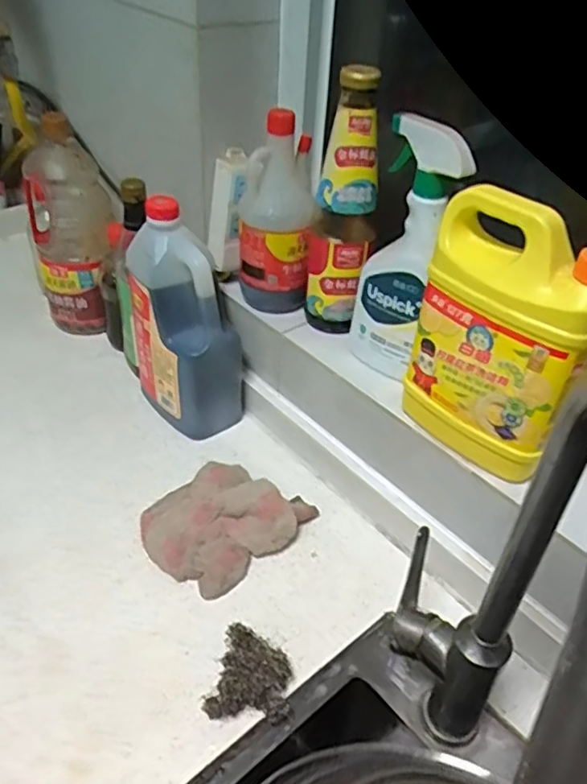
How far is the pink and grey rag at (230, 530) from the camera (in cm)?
65.7
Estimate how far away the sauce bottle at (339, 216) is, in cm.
63.7
